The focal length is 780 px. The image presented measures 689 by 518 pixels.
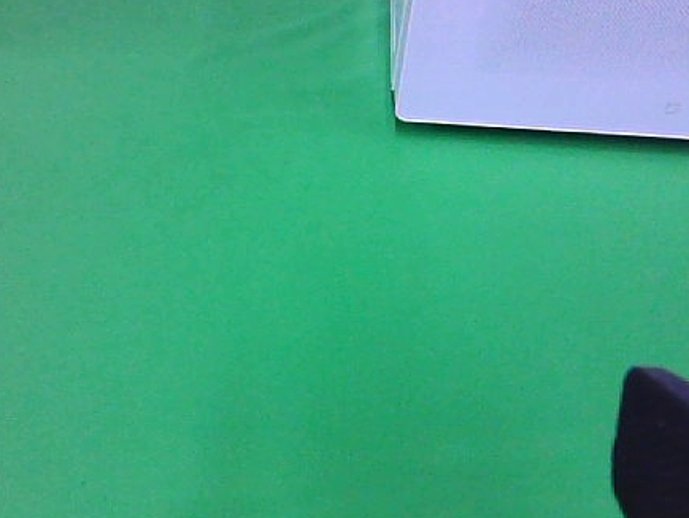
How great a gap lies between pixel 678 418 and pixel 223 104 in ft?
1.648

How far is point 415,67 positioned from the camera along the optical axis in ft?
1.693

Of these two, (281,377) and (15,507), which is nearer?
(15,507)

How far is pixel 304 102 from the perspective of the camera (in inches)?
22.74

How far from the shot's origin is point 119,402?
1.368ft

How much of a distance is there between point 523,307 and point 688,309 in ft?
0.317

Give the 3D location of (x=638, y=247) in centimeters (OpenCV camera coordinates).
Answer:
(18.5, -0.8, 50.6)

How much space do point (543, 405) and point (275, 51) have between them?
344 millimetres

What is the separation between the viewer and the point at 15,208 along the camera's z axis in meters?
0.498

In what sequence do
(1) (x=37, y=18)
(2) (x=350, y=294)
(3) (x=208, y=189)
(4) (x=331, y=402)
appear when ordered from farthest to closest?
1. (1) (x=37, y=18)
2. (3) (x=208, y=189)
3. (2) (x=350, y=294)
4. (4) (x=331, y=402)

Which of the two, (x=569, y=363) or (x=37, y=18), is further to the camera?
(x=37, y=18)

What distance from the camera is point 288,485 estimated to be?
0.394 meters

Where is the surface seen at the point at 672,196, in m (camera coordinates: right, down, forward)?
(0.218, -0.042, 0.535)

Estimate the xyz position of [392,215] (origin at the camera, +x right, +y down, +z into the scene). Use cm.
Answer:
(3.2, -2.9, 51.2)

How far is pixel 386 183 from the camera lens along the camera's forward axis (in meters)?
0.529

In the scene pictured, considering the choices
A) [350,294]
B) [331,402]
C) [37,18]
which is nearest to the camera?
[331,402]

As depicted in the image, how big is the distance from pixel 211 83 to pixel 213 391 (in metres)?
0.263

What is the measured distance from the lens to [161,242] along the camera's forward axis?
488 millimetres

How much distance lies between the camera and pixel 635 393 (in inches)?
4.69

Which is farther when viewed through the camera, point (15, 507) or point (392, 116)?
point (392, 116)

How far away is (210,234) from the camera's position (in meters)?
0.494

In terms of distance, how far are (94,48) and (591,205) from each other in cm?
39.2

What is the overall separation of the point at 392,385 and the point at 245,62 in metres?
0.299
